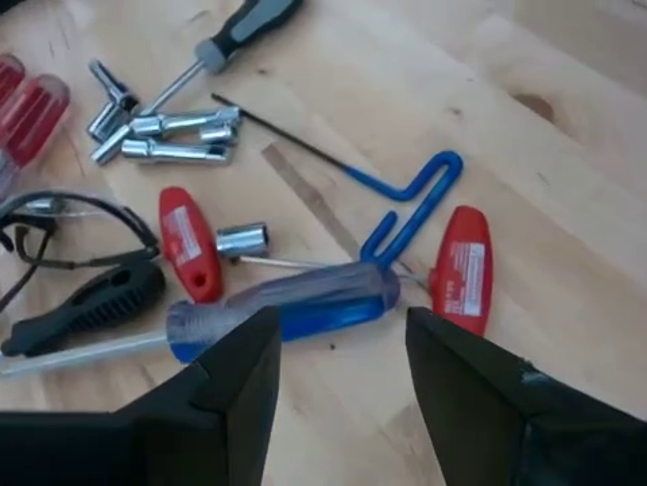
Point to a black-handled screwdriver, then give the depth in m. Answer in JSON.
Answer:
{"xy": [76, 317], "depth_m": 0.213}

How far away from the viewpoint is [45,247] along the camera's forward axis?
0.27 meters

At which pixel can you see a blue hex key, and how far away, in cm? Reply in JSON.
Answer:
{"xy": [421, 213], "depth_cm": 22.5}

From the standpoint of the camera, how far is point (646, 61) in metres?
0.25

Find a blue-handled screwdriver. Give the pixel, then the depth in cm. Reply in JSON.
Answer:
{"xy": [291, 304], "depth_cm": 20.0}

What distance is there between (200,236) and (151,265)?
0.094ft

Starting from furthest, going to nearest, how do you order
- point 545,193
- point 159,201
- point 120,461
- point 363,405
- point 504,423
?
point 159,201 → point 545,193 → point 363,405 → point 504,423 → point 120,461

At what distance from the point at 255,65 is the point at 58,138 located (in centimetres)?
15.3

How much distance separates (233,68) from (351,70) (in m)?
0.09

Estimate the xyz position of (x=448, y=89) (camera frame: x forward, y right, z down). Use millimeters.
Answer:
(263, 74, -91)

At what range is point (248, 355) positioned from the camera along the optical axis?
76 millimetres

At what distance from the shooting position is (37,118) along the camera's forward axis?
0.30 meters

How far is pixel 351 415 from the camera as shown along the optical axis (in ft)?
0.63

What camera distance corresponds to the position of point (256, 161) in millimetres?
265

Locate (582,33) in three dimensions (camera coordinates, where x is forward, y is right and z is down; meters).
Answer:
(0.264, 0.154, -0.125)

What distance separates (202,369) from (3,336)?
24.0 centimetres

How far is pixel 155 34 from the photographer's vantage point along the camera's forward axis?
342 millimetres

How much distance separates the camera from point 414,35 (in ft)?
0.94

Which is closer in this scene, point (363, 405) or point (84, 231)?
point (363, 405)

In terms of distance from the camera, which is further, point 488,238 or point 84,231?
point 84,231
